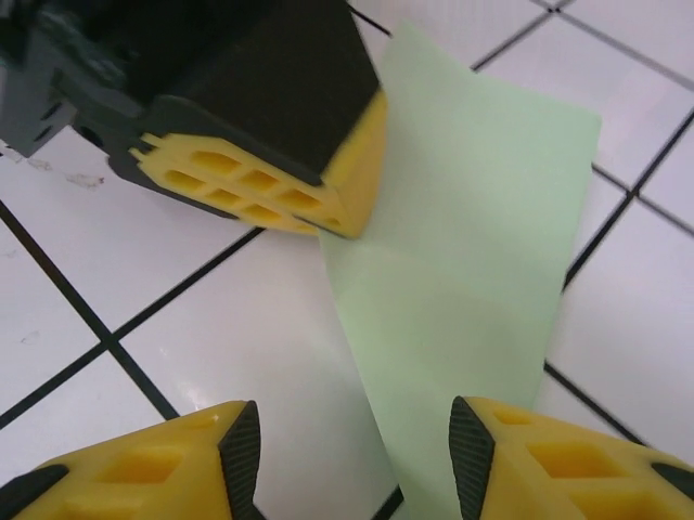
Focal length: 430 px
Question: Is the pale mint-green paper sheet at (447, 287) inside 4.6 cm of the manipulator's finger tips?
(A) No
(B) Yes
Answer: A

